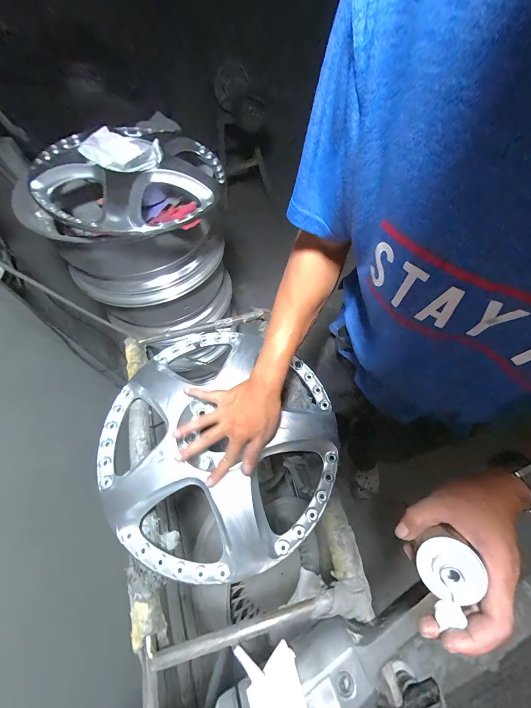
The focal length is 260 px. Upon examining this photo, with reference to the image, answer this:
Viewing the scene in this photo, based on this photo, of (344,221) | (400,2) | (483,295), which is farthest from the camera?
(344,221)

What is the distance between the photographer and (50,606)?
0.584m

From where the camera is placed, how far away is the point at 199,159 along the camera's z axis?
2.296ft

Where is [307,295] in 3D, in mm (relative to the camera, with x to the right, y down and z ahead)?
(64, -89, 399)

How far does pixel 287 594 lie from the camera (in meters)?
0.755

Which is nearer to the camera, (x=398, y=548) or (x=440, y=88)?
(x=440, y=88)

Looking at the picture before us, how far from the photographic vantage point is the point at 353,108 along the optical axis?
0.205 metres

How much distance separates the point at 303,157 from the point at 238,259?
1.529 m

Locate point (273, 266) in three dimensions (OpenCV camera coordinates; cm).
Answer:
(5.8, -62.8, 188.6)

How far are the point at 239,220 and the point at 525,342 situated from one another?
5.731 ft

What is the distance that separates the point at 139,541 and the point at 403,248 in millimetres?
541

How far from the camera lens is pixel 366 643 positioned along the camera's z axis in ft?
1.147

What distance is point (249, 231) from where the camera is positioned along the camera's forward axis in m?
1.746

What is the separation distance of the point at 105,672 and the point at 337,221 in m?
0.949

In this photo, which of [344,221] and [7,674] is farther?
[7,674]

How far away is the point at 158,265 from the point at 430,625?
80.5 centimetres

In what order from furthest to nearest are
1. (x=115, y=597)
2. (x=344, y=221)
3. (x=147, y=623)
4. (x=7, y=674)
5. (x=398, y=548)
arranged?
(x=398, y=548)
(x=115, y=597)
(x=7, y=674)
(x=147, y=623)
(x=344, y=221)

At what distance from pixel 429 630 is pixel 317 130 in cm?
48.2

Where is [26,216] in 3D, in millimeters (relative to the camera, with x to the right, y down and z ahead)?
(-642, -370, 707)

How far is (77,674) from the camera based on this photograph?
0.533 meters

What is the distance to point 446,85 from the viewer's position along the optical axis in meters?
0.157

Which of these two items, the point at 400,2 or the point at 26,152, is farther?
the point at 26,152

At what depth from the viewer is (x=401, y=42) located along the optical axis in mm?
163
